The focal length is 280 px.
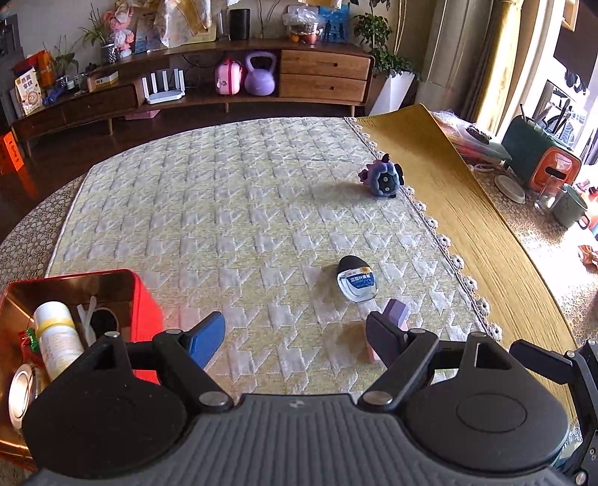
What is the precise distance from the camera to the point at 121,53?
1161 mm

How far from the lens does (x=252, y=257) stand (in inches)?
11.79

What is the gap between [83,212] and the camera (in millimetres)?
325

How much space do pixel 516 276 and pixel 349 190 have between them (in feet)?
0.918

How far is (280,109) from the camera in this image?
5.059 ft

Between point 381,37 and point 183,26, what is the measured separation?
117.0 centimetres

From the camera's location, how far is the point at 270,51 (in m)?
1.241

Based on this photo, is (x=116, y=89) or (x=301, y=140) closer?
(x=301, y=140)

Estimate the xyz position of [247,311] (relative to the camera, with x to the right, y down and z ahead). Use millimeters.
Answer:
(-46, 59, 258)

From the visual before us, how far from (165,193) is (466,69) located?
1.742 meters

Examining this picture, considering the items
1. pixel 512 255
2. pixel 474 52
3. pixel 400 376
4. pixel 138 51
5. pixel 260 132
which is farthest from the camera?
pixel 138 51

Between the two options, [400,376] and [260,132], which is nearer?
[400,376]

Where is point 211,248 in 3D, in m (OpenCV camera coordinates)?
(-0.094, -0.001, 0.302)

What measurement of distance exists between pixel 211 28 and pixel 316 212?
5.255 ft

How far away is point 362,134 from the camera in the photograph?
0.508m

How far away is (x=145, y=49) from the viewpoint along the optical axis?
1224mm

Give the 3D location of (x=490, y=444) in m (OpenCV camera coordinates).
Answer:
(0.041, 0.041, 0.037)

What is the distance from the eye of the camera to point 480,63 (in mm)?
1050

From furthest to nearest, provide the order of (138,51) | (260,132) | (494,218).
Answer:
(138,51) → (260,132) → (494,218)

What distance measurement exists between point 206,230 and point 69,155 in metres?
1.749

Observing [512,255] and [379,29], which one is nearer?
[512,255]

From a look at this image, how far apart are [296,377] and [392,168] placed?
28.0cm

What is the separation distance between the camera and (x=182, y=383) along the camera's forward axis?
64 mm
